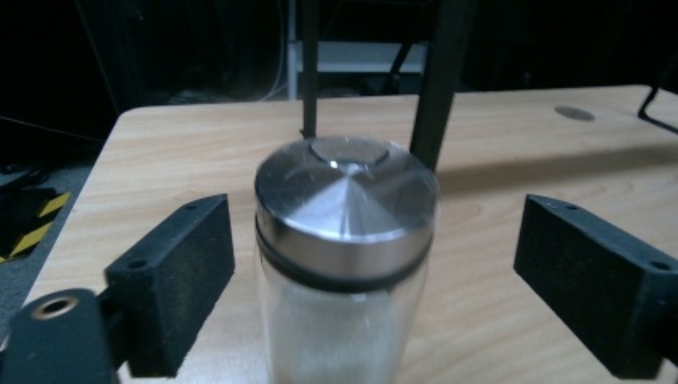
(1) What's the length of the vector from the spot at pixel (x=186, y=90) to the spot at pixel (x=338, y=44), in m?
Solution: 0.88 m or so.
(2) depth of the spot at pixel (x=259, y=26)
(in m)
Solution: Roughly 1.81 m from the viewpoint.
(3) The spot at pixel (x=338, y=36) closer than 1 m to the lens?
Solution: no
(4) depth from camera for the spot at pixel (x=277, y=63)
(in m)
Solution: Approximately 1.93 m.
(5) How long would a straight line from the spot at pixel (x=259, y=26) to the spot at pixel (x=264, y=34) be, in m?
Solution: Around 0.04 m, point to point.
